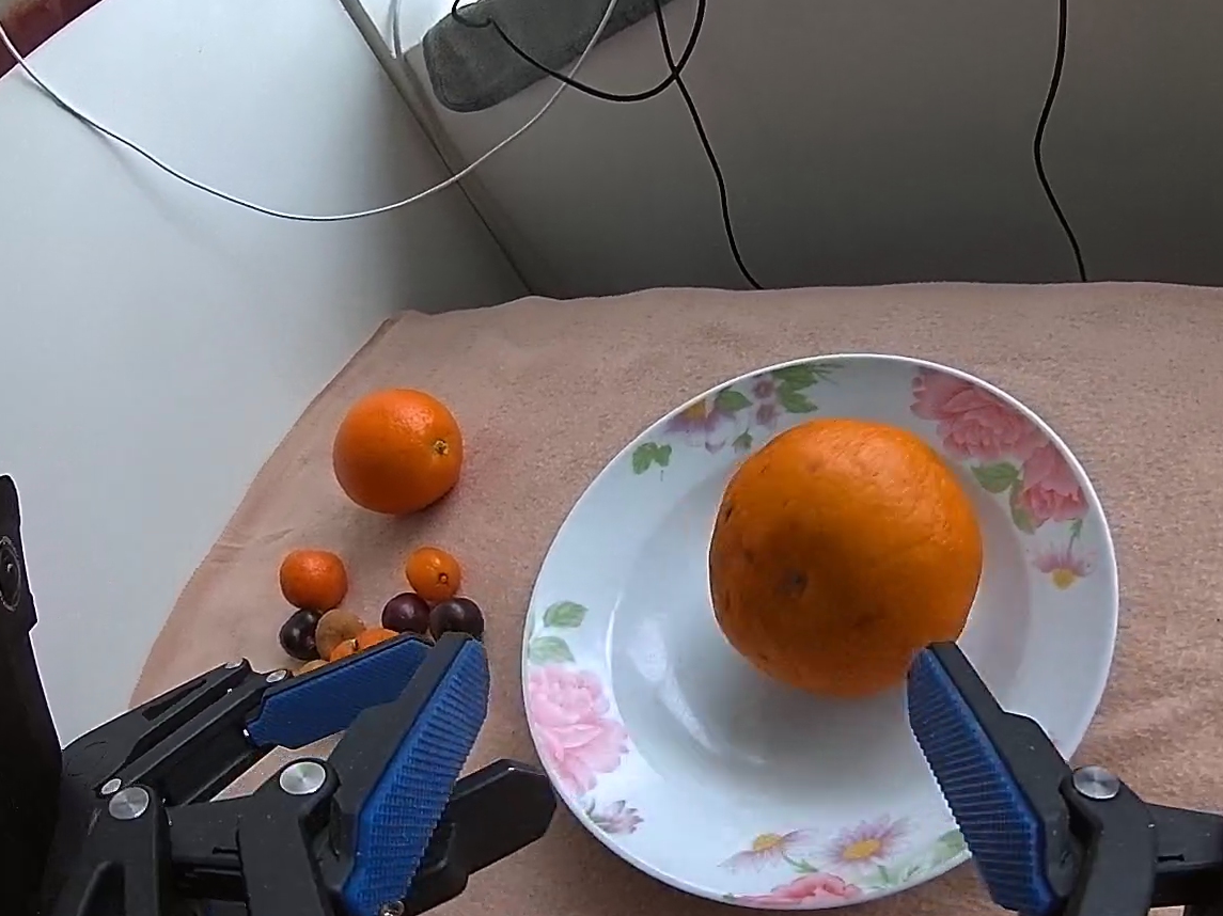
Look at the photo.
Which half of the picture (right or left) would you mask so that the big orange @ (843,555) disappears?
right
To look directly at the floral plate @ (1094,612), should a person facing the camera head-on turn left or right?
left
